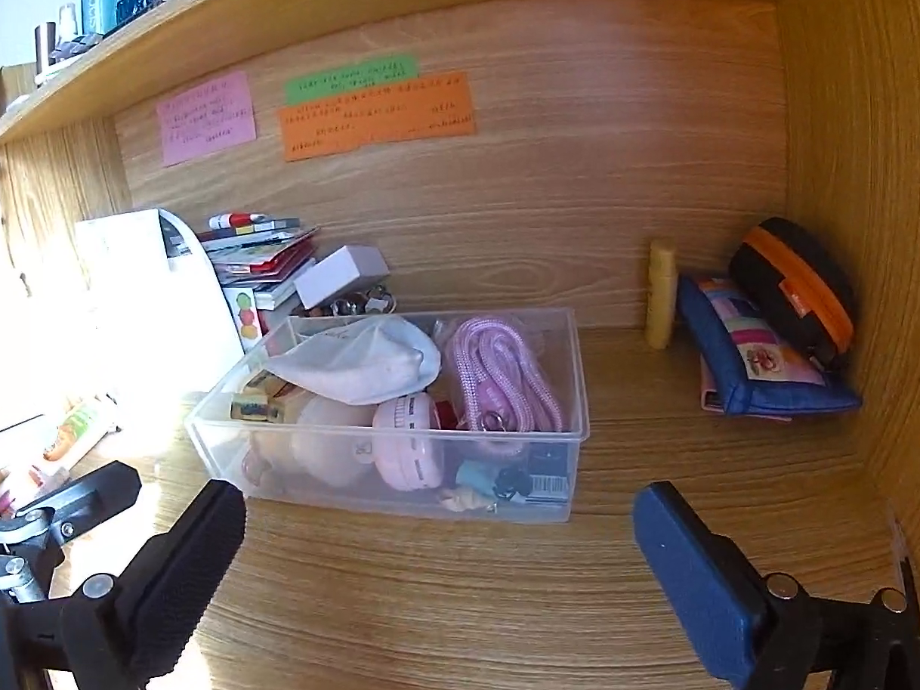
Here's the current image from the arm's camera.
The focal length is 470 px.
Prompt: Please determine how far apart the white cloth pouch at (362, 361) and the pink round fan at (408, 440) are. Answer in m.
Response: about 0.05 m

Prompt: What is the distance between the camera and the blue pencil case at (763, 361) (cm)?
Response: about 27 cm

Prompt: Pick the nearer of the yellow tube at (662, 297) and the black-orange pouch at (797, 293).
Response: the black-orange pouch

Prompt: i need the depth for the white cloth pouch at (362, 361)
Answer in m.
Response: about 0.26 m

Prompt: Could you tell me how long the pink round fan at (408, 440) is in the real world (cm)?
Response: about 6 cm

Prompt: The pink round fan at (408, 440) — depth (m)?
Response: about 0.25 m

